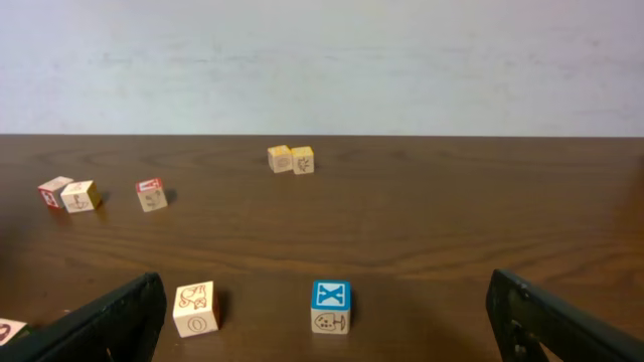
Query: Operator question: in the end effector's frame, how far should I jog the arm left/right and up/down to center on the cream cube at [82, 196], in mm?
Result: You'd move 300 millimetres left and 117 millimetres down.
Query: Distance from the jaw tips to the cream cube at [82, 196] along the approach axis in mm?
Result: Around 287 millimetres to go.
